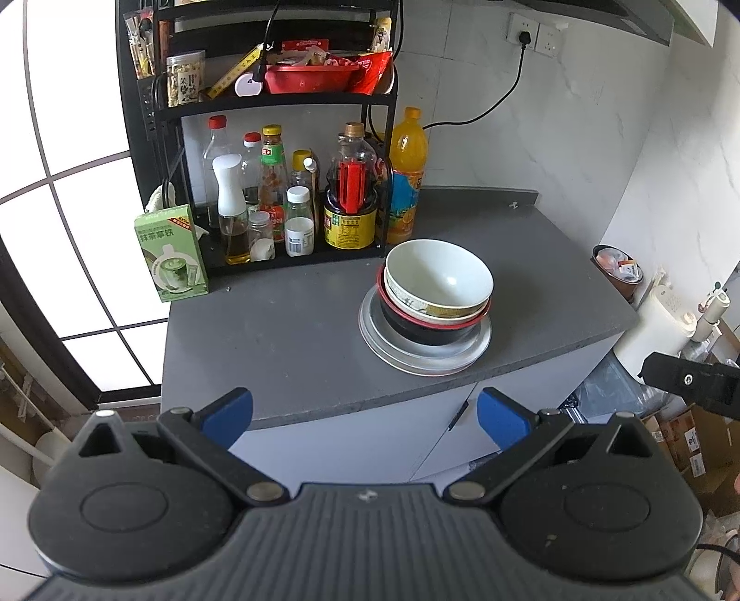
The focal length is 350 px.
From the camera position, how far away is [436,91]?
653mm

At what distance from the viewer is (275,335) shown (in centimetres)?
52.0

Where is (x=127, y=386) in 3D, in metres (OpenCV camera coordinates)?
(-0.923, 0.310, 1.063)

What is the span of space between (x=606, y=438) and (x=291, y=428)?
0.45 meters

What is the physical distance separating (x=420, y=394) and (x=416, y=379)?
25mm

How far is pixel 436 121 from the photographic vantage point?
709 millimetres

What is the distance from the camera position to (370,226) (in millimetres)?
630

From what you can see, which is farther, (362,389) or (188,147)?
(188,147)

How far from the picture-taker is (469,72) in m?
0.63

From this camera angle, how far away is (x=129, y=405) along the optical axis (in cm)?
110.4

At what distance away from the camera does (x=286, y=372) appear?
0.48 m

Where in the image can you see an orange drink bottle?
[407,180]

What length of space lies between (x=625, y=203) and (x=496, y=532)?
5.035 ft

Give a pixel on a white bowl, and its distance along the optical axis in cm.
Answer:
(439, 278), 52.5 cm

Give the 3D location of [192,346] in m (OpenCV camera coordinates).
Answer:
(-0.273, 0.063, 0.485)

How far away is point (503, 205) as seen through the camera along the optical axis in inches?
36.28

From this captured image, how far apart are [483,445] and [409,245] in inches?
28.07

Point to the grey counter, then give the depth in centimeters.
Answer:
[286, 341], 51.5 centimeters

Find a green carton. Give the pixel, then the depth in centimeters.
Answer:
(171, 254), 48.1 centimeters

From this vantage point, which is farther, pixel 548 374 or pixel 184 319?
pixel 548 374

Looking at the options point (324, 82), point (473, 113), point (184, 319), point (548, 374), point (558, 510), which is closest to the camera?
point (558, 510)
